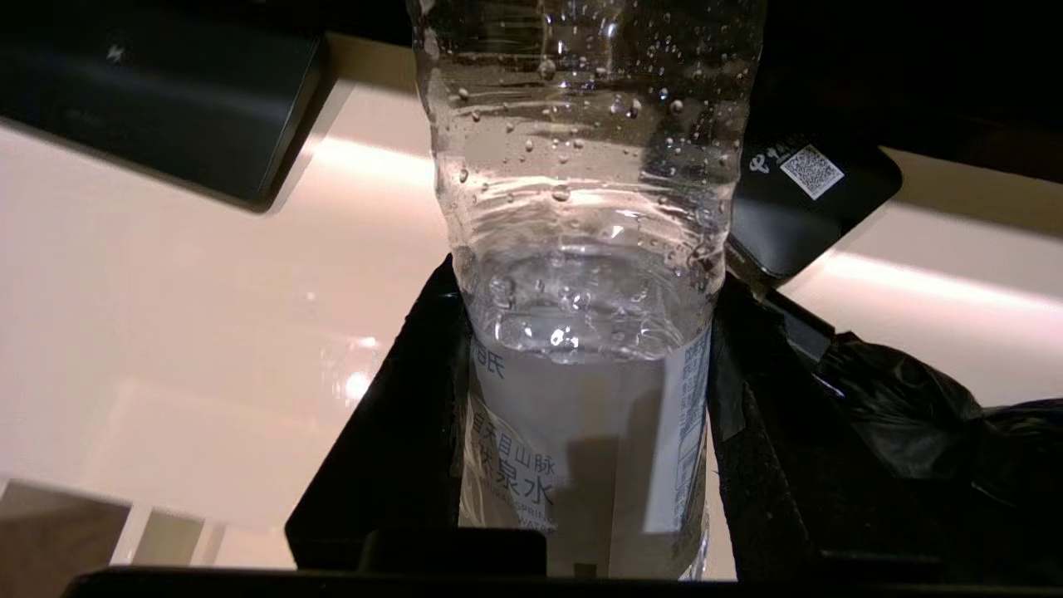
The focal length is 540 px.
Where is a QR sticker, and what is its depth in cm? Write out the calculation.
Location: (813, 171)
Opposite edges: (795, 153), (829, 188)
Span in the image = √((829 - 795)² + (188 - 153)²) = 49 px
Real span ≈ 2.3 cm
Distance = focal length · real span / span in the image = 540 · 2.3 / 49 = 25.3 cm
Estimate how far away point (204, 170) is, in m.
0.273
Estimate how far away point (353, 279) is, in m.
0.276
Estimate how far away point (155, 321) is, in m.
0.267
